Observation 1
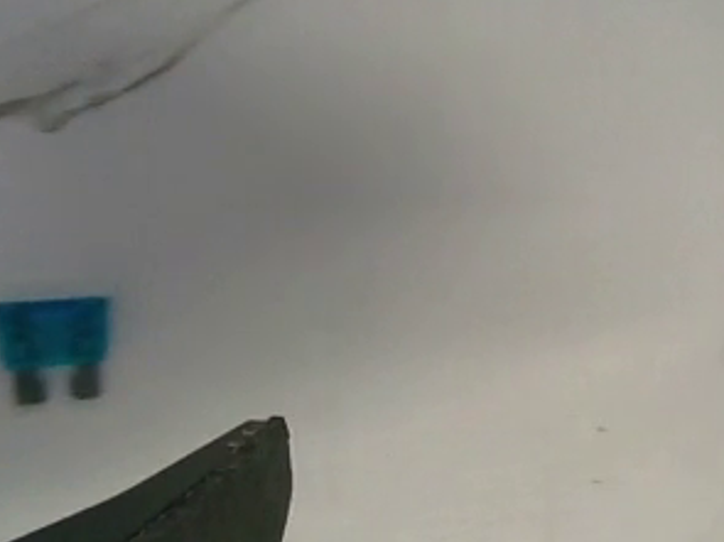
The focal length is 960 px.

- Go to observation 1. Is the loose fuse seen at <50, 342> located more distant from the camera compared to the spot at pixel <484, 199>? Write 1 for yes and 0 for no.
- 0
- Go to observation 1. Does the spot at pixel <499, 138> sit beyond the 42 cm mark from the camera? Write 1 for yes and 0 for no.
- 0
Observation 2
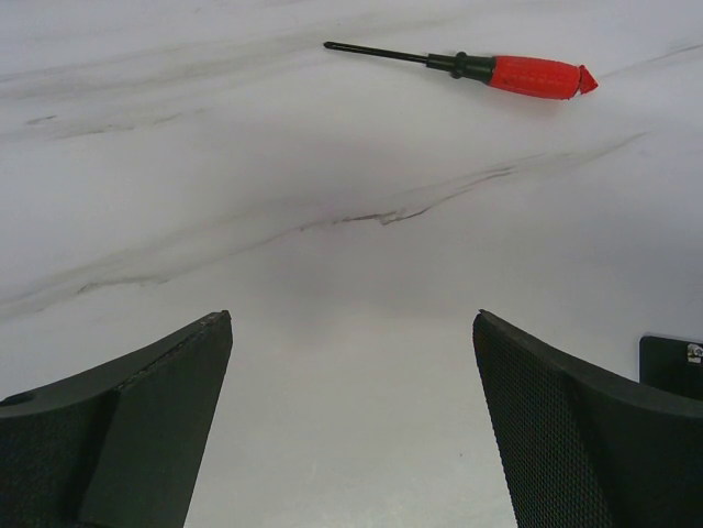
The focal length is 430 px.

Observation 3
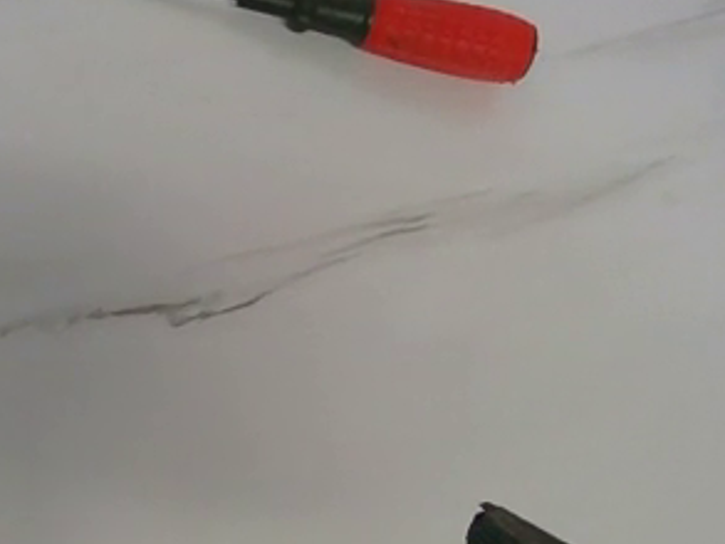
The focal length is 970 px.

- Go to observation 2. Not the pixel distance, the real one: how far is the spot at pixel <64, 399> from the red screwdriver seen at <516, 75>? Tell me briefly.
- Approximately 29.1 cm.
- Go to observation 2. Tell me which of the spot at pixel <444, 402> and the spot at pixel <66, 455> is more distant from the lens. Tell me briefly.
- The spot at pixel <444, 402>, by depth.
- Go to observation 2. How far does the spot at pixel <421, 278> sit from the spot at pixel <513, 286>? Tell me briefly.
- 5.8 cm or so.
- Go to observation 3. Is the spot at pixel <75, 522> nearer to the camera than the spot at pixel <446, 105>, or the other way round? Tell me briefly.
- Closer: the spot at pixel <75, 522>
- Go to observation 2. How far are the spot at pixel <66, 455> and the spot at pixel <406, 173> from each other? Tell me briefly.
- I get 23.5 cm.
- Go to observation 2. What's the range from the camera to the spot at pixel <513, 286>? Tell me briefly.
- I'd estimate 26.2 cm.
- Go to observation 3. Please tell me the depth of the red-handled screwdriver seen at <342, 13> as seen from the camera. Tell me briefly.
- It's 32.6 cm away.
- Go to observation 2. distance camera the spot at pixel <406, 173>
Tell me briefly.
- Its depth is about 27.0 cm.
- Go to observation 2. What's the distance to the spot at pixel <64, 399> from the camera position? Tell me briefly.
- 7.4 cm.
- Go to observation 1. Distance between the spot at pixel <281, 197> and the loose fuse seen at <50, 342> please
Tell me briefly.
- Just about 5.1 cm.
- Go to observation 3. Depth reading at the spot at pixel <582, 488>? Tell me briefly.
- 31.3 cm or so.
